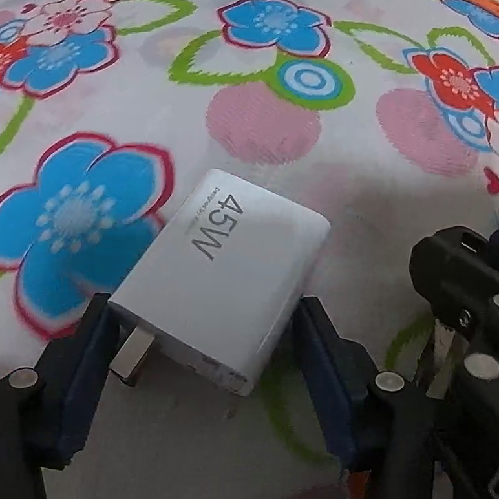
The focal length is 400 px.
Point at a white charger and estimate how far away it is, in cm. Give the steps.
Pixel: (231, 265)
Edges: (156, 238), (292, 312)
Size in pixels = √((292 − 156)² + (312 − 238)²) = 155 px
Real size ≈ 4.4 cm
Depth = focal length × real size ÷ size in pixels = 400 × 4.4 ÷ 155 = 11.4 cm
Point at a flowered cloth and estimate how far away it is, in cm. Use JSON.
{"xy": [133, 85], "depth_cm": 19.8}
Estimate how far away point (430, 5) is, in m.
0.271
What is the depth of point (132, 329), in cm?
10.9
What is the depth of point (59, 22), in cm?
24.8
